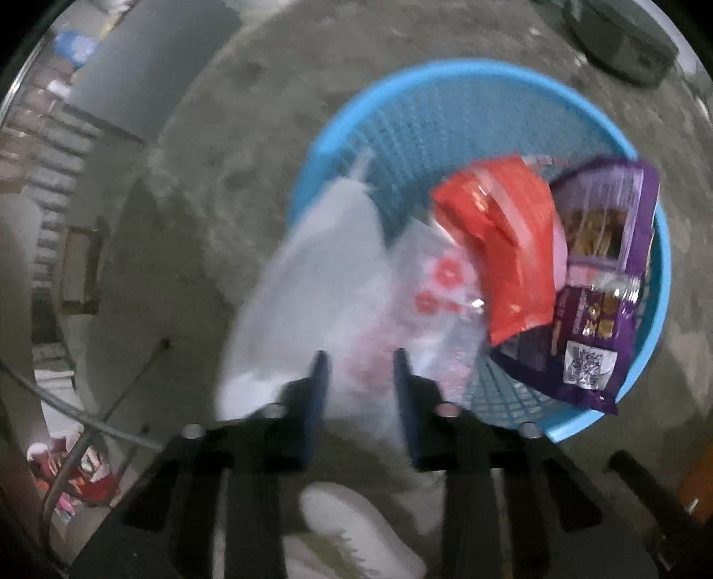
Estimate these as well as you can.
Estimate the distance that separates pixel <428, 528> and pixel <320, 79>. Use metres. Roughly 0.817 metres
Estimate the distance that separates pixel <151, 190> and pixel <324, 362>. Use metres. Roughly 0.809 metres
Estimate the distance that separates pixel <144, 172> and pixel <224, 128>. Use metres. Roughly 0.402 metres
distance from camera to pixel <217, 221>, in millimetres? Roughly 461 millimetres
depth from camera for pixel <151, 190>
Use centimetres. Roughly 56.9 centimetres
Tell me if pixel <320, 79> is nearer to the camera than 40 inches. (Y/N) Y
